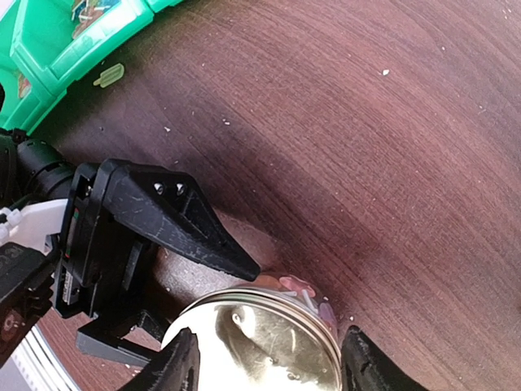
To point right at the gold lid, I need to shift 0.1 inches to the left and 0.3 inches down.
